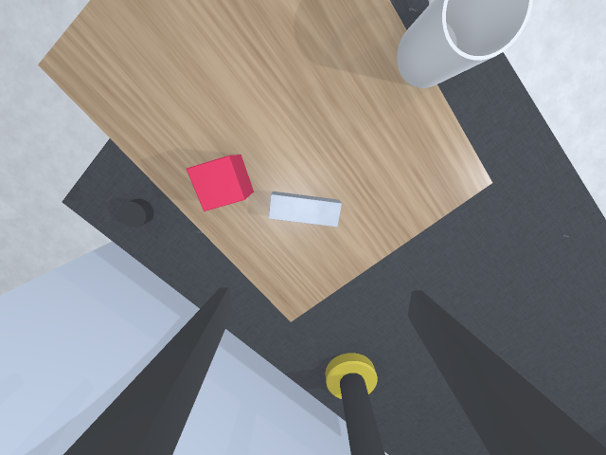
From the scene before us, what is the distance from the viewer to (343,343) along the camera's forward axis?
0.429 metres

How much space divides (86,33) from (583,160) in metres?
1.697

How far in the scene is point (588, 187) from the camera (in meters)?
1.122

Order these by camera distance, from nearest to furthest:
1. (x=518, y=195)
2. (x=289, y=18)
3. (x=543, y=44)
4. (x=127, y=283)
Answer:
(x=289, y=18)
(x=518, y=195)
(x=127, y=283)
(x=543, y=44)

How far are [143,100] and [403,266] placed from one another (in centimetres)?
43.0

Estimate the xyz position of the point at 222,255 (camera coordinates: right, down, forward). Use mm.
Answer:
(-124, 43, 377)

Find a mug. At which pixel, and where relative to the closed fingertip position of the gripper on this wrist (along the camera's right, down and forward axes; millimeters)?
(469, 32), offset (174, -253, 145)

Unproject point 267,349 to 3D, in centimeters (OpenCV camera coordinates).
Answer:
(-6.2, 21.4, 43.1)

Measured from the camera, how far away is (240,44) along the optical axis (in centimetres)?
29.5

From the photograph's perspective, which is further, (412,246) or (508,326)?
(508,326)

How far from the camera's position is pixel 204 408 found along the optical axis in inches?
22.50

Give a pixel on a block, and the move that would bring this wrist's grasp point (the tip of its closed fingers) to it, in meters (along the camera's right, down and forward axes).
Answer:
(304, 209), offset (-0.007, -0.063, 0.203)

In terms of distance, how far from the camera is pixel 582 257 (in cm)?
38.4

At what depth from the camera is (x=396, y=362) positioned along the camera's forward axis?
0.443 m

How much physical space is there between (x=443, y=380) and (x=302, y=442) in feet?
1.639

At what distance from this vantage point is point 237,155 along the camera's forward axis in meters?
0.309

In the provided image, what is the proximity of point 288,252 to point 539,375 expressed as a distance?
0.523 m

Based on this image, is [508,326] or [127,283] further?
[127,283]

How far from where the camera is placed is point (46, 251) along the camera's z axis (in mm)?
1191
